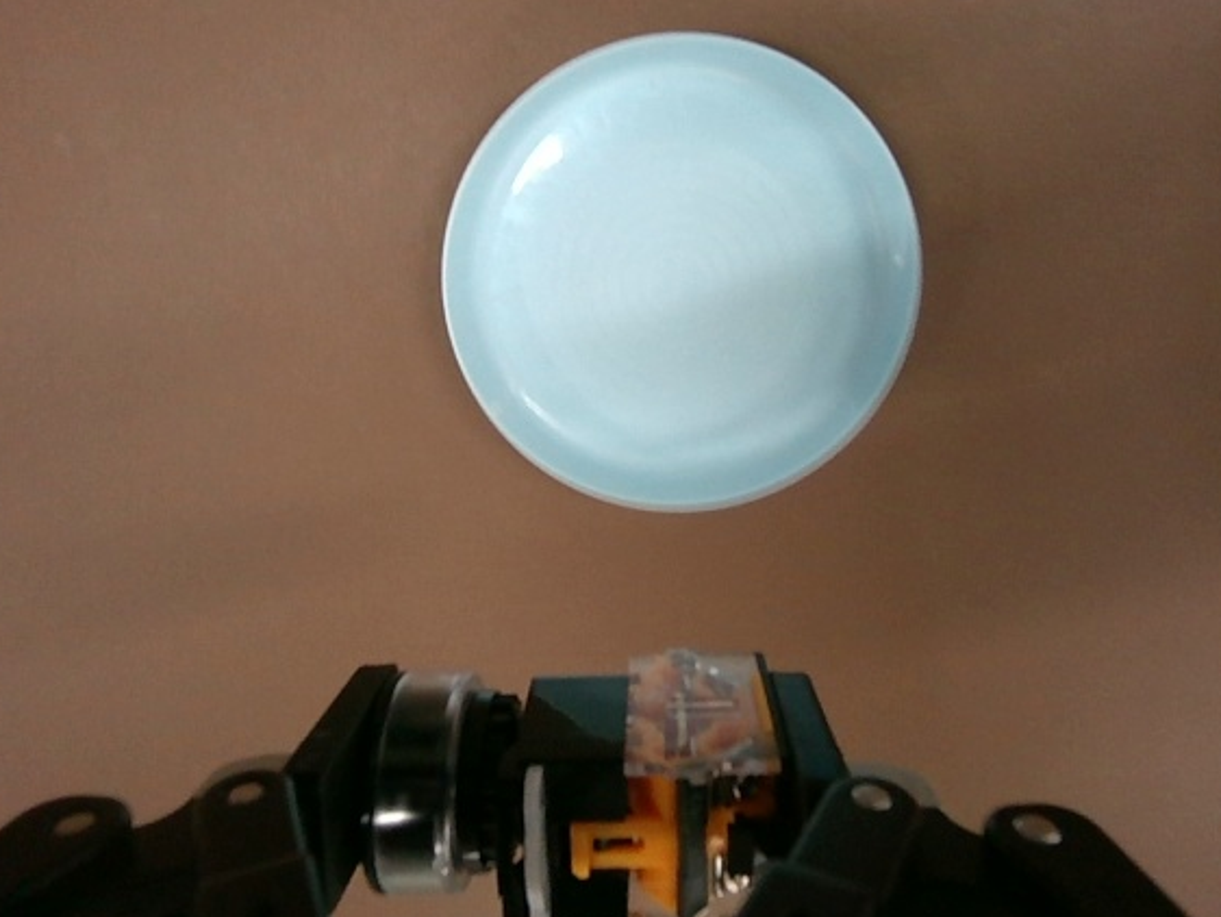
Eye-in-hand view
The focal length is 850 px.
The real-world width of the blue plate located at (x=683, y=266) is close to 186 mm.
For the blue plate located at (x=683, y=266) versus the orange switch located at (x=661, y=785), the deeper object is the blue plate.
